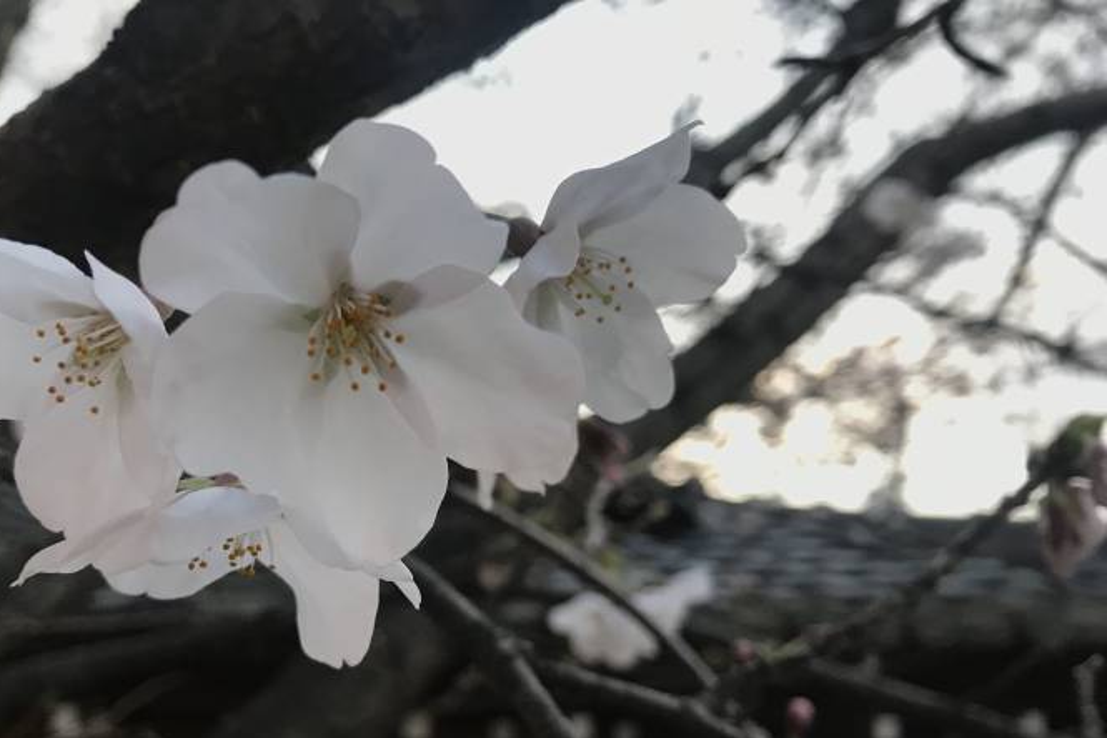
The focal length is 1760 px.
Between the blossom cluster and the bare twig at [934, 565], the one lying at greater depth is the bare twig.
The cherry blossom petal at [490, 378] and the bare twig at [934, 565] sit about six inches from each other.
